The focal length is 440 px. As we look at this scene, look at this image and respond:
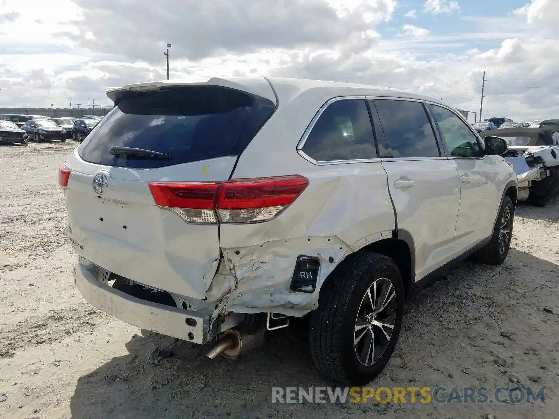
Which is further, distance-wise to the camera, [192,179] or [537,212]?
[537,212]

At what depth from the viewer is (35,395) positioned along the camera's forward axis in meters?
2.82

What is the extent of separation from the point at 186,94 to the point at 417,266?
209 cm

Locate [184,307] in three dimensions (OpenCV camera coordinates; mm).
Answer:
(-528, 541, 2449)

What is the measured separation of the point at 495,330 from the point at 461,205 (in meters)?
1.07

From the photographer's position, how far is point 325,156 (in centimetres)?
265

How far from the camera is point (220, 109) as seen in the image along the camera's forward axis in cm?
249

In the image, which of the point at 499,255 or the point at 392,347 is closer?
the point at 392,347

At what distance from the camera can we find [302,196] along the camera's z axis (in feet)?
7.80

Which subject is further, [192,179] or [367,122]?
[367,122]

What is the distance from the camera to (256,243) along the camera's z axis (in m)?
2.28

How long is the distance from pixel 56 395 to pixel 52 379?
0.21 metres

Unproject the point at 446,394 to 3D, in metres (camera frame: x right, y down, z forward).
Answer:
(1.08, 1.20, 2.87)

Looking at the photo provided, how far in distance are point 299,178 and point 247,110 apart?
48 cm

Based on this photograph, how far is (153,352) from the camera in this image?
3.33 m

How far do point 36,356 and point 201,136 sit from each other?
218 cm

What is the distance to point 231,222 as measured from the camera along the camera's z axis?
2.23 metres

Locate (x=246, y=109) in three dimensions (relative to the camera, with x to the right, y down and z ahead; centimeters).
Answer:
(-19, -55, 245)

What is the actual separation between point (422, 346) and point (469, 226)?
4.41 feet

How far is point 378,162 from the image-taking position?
9.77 ft

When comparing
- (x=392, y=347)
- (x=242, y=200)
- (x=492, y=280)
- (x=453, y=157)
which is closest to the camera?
(x=242, y=200)

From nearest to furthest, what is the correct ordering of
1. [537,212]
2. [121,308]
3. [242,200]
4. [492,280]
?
1. [242,200]
2. [121,308]
3. [492,280]
4. [537,212]

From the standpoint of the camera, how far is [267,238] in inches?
90.7
